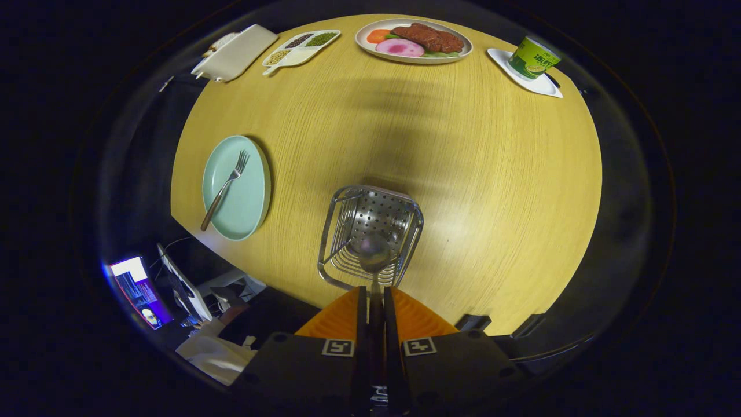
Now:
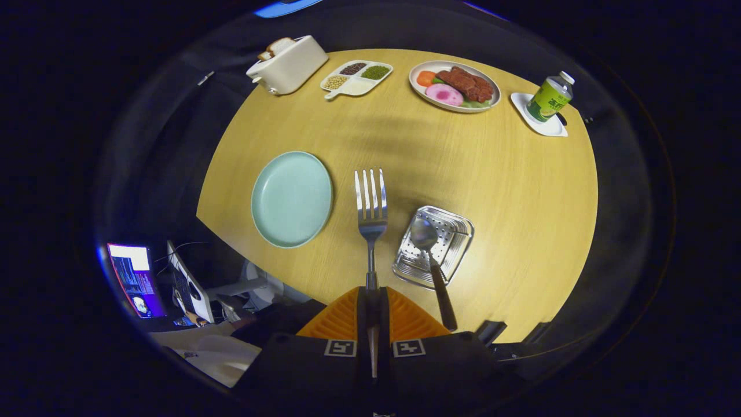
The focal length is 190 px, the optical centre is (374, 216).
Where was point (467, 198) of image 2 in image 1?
[432, 165]
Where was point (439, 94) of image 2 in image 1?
[393, 48]
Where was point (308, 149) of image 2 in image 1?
[247, 130]
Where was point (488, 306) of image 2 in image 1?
[468, 298]
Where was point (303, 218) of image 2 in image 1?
[248, 206]
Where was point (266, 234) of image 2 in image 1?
[219, 227]
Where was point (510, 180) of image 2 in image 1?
[492, 141]
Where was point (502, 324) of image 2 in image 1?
[486, 318]
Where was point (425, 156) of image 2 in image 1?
[373, 116]
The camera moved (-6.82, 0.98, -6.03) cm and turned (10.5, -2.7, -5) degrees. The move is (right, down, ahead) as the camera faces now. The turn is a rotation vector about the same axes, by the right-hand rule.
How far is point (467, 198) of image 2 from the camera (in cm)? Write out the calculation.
Match in image 1: (432, 165)
Lens distortion: too large to triangulate
Depth ≈ 29.2 cm
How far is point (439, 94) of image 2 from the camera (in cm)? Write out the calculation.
Match in image 1: (393, 48)
Lens distortion: too large to triangulate
Depth ≈ 30.0 cm
